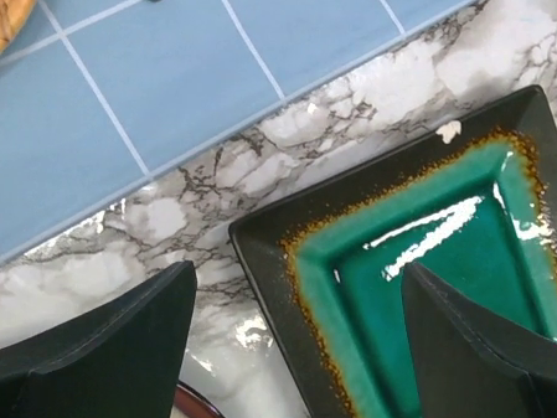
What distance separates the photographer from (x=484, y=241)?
29.8cm

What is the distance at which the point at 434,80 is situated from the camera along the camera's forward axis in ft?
0.965

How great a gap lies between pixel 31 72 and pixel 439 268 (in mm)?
249

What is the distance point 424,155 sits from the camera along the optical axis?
0.893 ft

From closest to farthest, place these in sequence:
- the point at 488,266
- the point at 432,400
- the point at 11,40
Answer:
the point at 432,400 → the point at 11,40 → the point at 488,266

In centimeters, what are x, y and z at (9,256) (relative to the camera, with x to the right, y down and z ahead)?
(-13.3, 2.3, 25.0)

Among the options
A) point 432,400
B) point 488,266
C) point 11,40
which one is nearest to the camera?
point 432,400

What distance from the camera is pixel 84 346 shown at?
0.087m

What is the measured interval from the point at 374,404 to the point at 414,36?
0.224 metres

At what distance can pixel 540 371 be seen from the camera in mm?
65

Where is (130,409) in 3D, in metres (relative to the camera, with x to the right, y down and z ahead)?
(-0.030, 0.041, 0.101)

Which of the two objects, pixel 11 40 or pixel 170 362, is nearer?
pixel 170 362

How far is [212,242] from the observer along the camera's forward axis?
10.80 inches

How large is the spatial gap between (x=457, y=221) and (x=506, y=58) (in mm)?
112

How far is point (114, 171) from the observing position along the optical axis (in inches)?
10.16

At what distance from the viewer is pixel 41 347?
0.285 feet

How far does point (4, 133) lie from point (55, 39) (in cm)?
5.3

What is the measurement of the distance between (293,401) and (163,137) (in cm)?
17.1

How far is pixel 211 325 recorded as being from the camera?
0.910 feet

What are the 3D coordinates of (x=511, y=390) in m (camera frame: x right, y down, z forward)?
(0.031, 0.024, 0.062)

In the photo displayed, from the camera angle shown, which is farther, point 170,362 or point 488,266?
point 488,266

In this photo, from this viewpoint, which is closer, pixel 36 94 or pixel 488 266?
pixel 36 94

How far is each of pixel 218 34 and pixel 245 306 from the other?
0.152 metres
